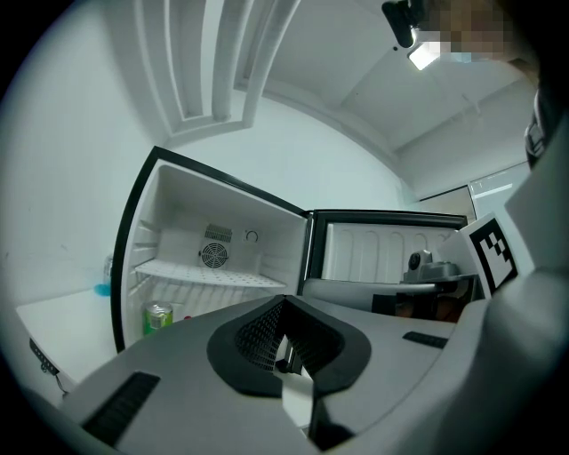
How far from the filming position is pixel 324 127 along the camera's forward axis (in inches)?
51.16

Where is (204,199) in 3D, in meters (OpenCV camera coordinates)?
(-0.197, -0.077, 0.302)

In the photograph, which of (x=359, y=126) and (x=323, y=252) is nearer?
(x=323, y=252)

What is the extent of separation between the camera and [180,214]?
0.354 metres

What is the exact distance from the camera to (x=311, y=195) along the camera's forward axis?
102.6 centimetres

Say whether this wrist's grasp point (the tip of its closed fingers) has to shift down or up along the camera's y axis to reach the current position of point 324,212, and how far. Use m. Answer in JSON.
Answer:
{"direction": "up", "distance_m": 0.099}

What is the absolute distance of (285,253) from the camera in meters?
0.418

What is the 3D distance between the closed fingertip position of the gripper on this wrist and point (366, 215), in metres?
0.278

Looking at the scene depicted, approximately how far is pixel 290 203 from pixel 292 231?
101 mm

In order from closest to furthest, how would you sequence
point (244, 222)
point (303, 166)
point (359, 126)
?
1. point (244, 222)
2. point (303, 166)
3. point (359, 126)

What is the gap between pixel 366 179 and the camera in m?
1.388

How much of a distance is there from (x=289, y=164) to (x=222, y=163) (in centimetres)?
49.7

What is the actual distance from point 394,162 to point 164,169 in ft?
8.973

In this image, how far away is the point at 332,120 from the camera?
1.408 m

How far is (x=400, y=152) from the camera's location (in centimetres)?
167.0

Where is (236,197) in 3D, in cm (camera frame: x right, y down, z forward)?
(-10.8, -7.3, 28.7)

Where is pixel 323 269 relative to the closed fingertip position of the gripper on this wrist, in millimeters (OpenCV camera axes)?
(85, 42, 197)

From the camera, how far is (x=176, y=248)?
0.340 metres

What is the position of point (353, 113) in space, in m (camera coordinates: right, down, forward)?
(0.934, -1.580, 1.349)

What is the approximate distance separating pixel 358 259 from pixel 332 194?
95.6cm

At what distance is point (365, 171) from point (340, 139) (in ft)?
1.585

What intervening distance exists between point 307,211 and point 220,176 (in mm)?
244

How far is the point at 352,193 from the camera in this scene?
4.053 feet

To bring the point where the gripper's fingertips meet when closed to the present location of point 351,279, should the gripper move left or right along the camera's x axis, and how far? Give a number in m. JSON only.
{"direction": "right", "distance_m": 0.150}

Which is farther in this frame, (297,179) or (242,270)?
(297,179)

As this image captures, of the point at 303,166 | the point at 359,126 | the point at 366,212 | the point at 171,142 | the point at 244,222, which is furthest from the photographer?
the point at 359,126
